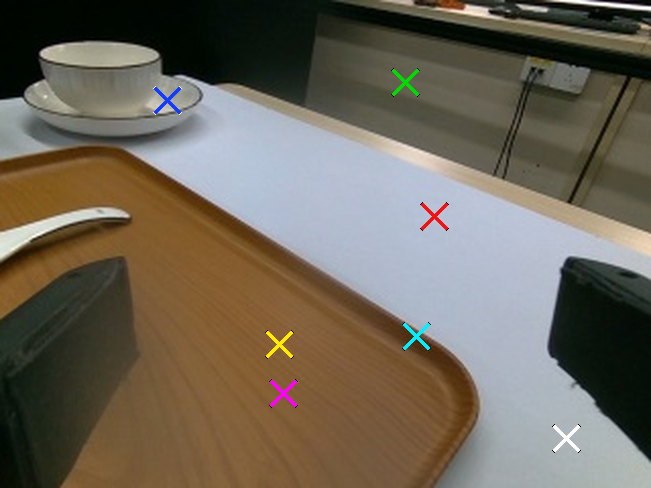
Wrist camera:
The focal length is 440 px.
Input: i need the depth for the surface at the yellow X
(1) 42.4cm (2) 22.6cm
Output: 2
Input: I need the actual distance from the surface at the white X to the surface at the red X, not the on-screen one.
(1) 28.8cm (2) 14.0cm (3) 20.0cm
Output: 3
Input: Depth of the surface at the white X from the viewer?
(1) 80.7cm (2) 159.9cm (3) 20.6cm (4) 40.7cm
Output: 3
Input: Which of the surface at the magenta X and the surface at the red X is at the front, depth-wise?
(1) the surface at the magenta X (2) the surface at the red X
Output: 1
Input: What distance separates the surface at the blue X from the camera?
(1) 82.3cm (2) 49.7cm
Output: 2
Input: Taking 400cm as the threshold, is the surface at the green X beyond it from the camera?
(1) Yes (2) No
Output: 2
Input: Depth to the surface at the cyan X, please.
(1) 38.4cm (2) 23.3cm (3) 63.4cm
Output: 2
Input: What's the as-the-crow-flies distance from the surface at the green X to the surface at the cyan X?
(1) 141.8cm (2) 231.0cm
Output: 1
